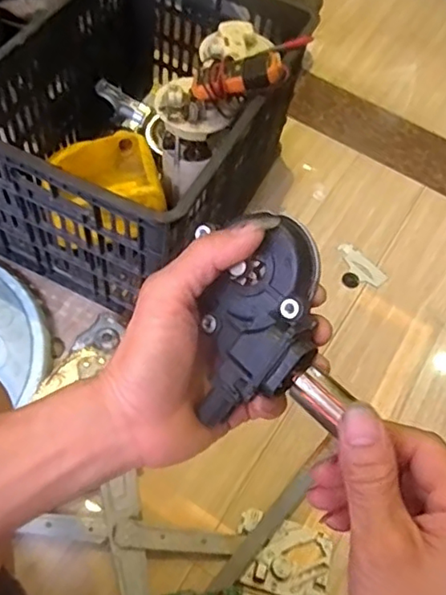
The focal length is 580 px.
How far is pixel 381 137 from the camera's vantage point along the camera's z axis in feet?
3.68

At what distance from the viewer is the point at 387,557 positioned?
0.815ft

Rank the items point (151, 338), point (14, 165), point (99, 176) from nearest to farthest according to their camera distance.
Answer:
point (151, 338) → point (14, 165) → point (99, 176)

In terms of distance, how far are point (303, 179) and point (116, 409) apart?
0.83m

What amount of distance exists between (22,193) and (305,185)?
51.1 centimetres

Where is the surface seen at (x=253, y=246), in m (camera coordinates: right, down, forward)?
(0.015, -0.025, 0.289)

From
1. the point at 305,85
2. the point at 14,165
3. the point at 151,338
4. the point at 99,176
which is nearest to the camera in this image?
the point at 151,338

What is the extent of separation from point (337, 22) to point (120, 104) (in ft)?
2.02

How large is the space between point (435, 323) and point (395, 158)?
34.7cm

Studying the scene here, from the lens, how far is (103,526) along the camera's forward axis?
0.70 meters

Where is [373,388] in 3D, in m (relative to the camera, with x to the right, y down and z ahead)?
(0.220, 0.133, 0.857)

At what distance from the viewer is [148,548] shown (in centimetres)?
69.1

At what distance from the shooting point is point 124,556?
2.266ft

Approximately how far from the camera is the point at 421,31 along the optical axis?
51.61 inches

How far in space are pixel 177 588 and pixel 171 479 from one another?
131 mm

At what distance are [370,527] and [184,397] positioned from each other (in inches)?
4.32

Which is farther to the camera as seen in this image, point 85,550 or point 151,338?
point 85,550

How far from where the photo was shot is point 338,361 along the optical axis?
2.873ft

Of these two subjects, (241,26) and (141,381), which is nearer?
(141,381)

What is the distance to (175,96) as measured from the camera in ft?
2.62

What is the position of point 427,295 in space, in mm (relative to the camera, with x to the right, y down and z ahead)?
(331, -4, 950)

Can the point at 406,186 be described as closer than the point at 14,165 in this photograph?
No

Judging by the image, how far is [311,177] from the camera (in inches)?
41.54
